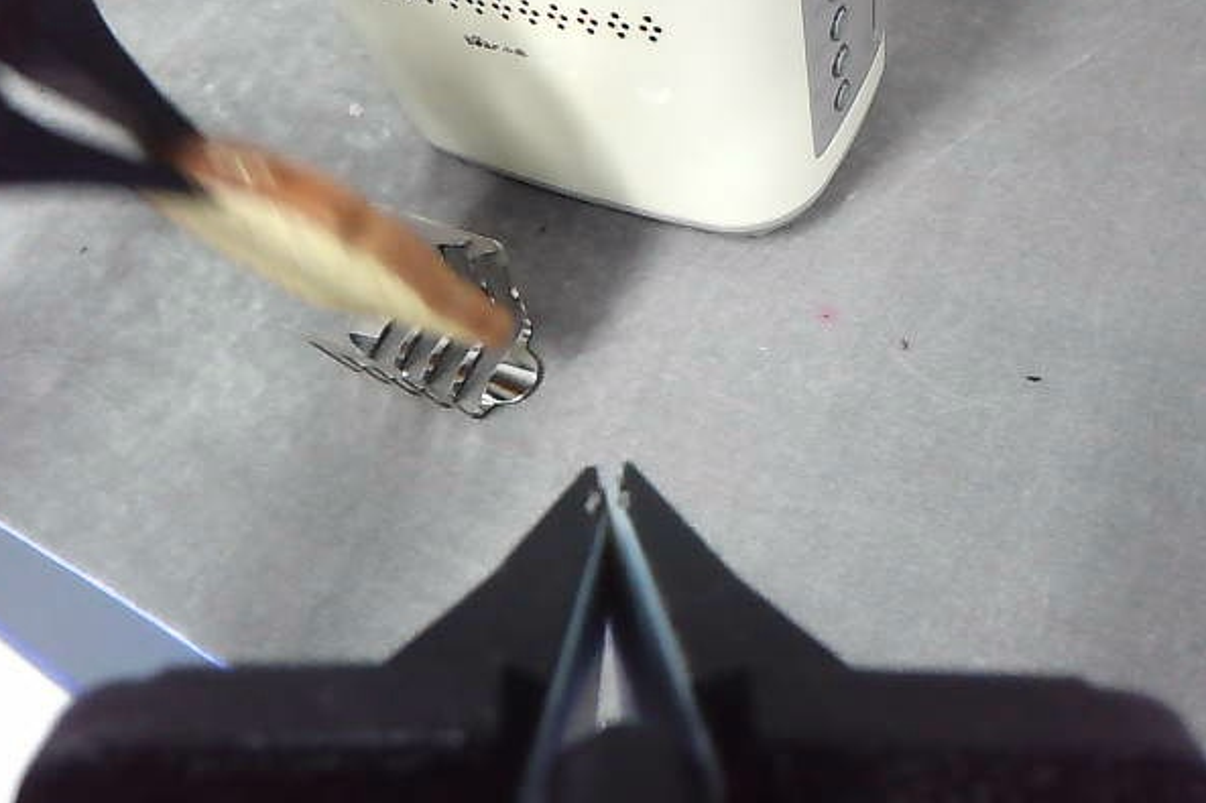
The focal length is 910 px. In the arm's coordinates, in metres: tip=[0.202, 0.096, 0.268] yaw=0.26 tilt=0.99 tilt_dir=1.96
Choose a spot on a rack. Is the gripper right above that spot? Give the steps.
Rack: pixel (442, 360)
Where the gripper would land: (748, 797)
Offset right in the picture ≈ -0.140 m
Offset up in the picture ≈ 0.201 m
Picture right, in the arm's axes = (cos(yaw), sin(yaw)) = (cos(0.26), sin(0.26)) = (0.966, 0.257)
Picture up, in the arm's axes = (-sin(yaw), cos(yaw)) = (-0.257, 0.966)
Move = offset right × picture right + offset up × picture up = -0.140 × (0.966, 0.257) + 0.201 × (-0.257, 0.966) = (-0.187, 0.158) m
Goal = tip + move = (0.202, 0.096) + (-0.187, 0.158) = (0.015, 0.254) m
Distance to move = √((-0.187)² + 0.158²) = 0.245 m
Lined up (within 0.02 m)? 0.245 ≥ 0.02, so no
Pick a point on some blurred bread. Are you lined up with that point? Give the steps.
Blurred bread: pixel (330, 244)
Where the gripper would land: (748, 797)
Offset right in the picture ≈ -0.124 m
Offset up in the picture ≈ 0.157 m
Picture right, in the arm's axes = (cos(yaw), sin(yaw)) = (cos(0.26), sin(0.26)) = (0.966, 0.257)
Picture up, in the arm's axes = (-sin(yaw), cos(yaw)) = (-0.257, 0.966)
Move = offset right × picture right + offset up × picture up = -0.124 × (0.966, 0.257) + 0.157 × (-0.257, 0.966) = (-0.160, 0.120) m
Goal = tip + move = (0.202, 0.096) + (-0.160, 0.120) = (0.042, 0.216) m
Distance to move = √((-0.160)² + 0.120²) = 0.200 m
Lined up (within 0.02 m)? 0.200 ≥ 0.02, so no
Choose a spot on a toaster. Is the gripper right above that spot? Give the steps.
Toaster: pixel (613, 9)
Where the gripper would land: (748, 797)
Offset right in the picture ≈ -0.020 m
Offset up in the picture ≈ 0.241 m
Picture right, in the arm's axes = (cos(yaw), sin(yaw)) = (cos(0.26), sin(0.26)) = (0.966, 0.257)
Picture up, in the arm's axes = (-sin(yaw), cos(yaw)) = (-0.257, 0.966)
Move = offset right × picture right + offset up × picture up = -0.020 × (0.966, 0.257) + 0.241 × (-0.257, 0.966) = (-0.081, 0.228) m
Goal = tip + move = (0.202, 0.096) + (-0.081, 0.228) = (0.121, 0.324) m
Distance to move = √((-0.081)² + 0.228²) = 0.242 m
Lined up (within 0.02 m)? 0.242 ≥ 0.02, so no
